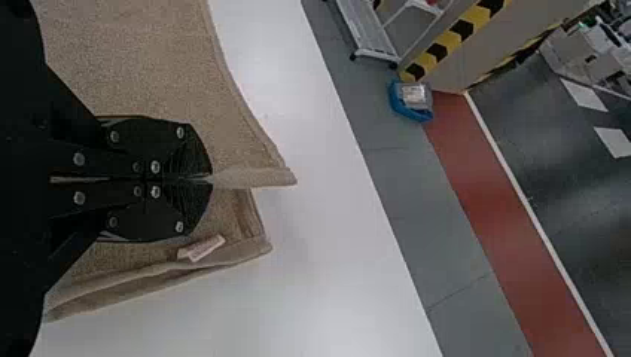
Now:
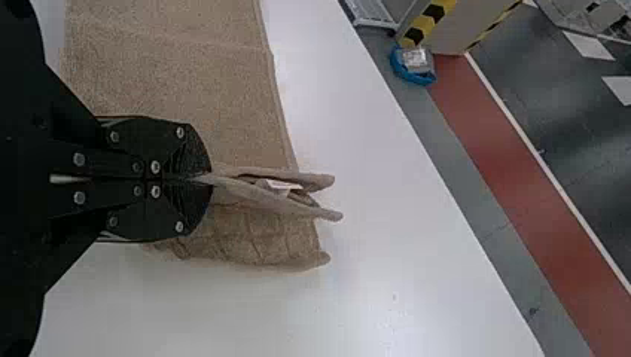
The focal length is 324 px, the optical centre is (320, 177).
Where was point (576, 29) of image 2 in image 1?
[574, 77]
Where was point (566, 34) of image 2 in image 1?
[563, 82]
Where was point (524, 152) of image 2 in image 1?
[513, 198]
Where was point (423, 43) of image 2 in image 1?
[423, 80]
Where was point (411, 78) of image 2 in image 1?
[407, 113]
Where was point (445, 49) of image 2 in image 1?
[445, 87]
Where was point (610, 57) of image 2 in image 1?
[604, 108]
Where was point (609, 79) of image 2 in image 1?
[601, 130]
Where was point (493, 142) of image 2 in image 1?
[483, 185]
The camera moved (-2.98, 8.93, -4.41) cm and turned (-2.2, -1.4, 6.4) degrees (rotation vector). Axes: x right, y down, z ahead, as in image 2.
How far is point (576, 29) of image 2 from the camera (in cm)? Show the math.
In image 1: (574, 77)
Lens distortion: small
With the camera's turn undone = (574, 77) rotated by (2.2, 1.4, -6.4) degrees = (577, 32)
Shift in y = 32 - 29 = 3 px, too small to triangulate
Depth by eye ≈ 568.1 cm
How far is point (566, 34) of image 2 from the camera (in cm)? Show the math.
In image 1: (563, 82)
Lens distortion: small
With the camera's turn undone = (563, 82) rotated by (2.2, 1.4, -6.4) degrees = (566, 38)
Shift in y = 38 - 34 = 4 px, too small to triangulate
Depth by eye ≈ 528.2 cm
